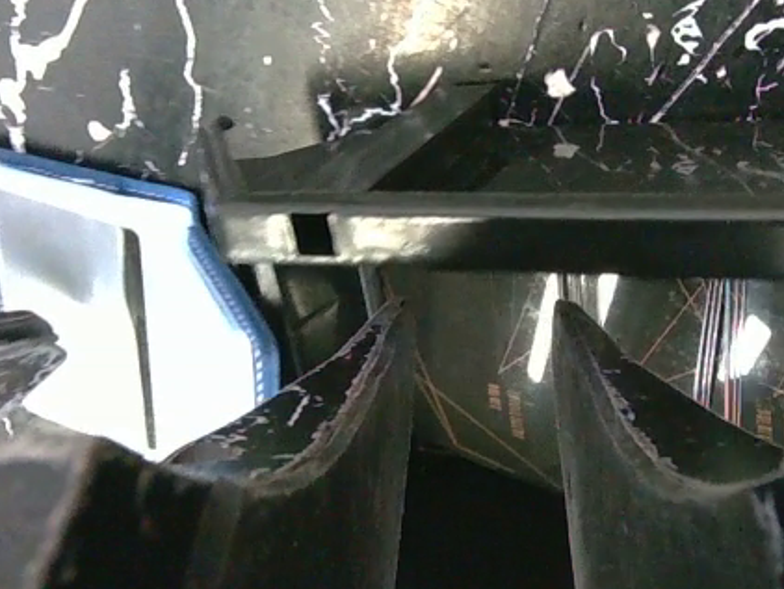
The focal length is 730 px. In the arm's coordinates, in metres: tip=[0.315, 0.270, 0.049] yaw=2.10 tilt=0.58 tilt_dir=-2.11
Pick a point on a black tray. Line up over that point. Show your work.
Black tray: pixel (636, 229)
Going straight down, the gripper lands at: (511, 283)
Offset right in the picture ≈ 0.032 m
Offset up in the picture ≈ 0.039 m
Picture right, in the arm's axes = (cos(yaw), sin(yaw)) = (cos(2.10), sin(2.10)) = (-0.505, 0.863)
Picture up, in the arm's axes = (-sin(yaw), cos(yaw)) = (-0.863, -0.505)
Move = offset right × picture right + offset up × picture up = 0.032 × (-0.505, 0.863) + 0.039 × (-0.863, -0.505) = (-0.050, 0.008) m
New position = tip + move = (0.315, 0.270) + (-0.050, 0.008) = (0.265, 0.278) m
Distance to move = √((-0.050)² + 0.008²) = 0.051 m
Lined up before the move (within 0.02 m)? 0.051 ≥ 0.02, so no
